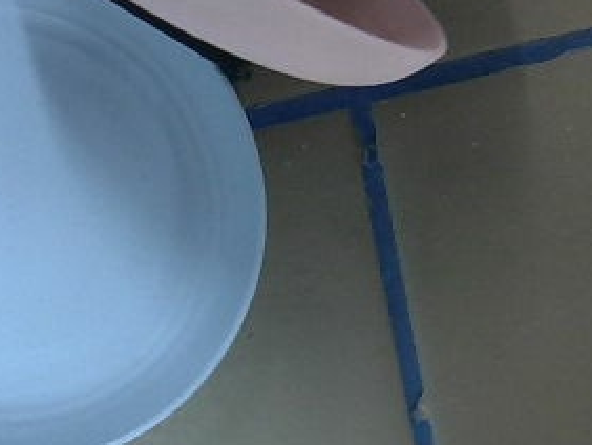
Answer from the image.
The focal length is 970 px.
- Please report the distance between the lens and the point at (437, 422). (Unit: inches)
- 18.7 in
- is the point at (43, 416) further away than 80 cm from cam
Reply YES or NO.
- NO
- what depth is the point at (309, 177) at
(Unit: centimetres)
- 44.7 cm
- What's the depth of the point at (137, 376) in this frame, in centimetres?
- 38.7 cm
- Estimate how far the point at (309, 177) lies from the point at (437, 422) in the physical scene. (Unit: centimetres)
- 13.7 cm
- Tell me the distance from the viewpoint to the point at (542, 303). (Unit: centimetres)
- 47.9 cm
